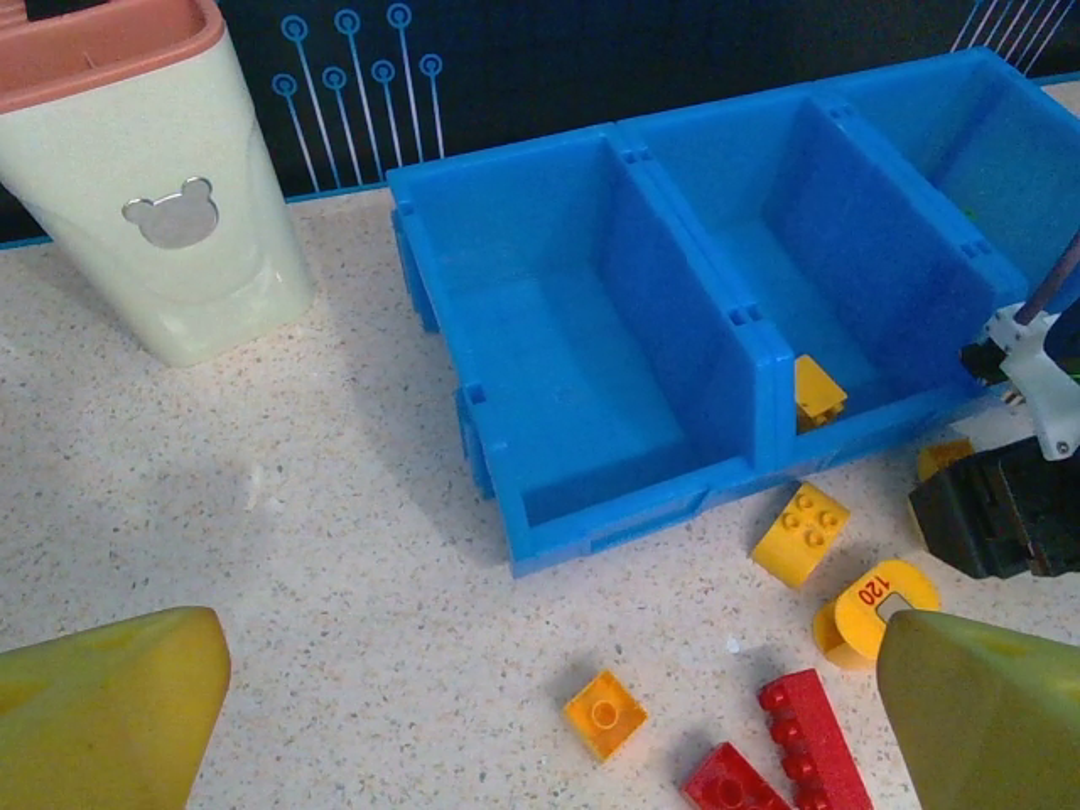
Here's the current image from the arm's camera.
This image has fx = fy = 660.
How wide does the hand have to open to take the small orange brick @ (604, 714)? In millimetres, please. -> ~32 millimetres
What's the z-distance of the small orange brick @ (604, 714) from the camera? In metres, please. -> ~0.328 metres
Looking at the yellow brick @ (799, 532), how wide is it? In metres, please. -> ~0.033 metres
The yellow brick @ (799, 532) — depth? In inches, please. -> ~14.9 inches
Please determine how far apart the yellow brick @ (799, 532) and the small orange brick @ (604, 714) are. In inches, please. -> ~6.0 inches
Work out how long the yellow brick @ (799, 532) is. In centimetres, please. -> ~5.8 centimetres
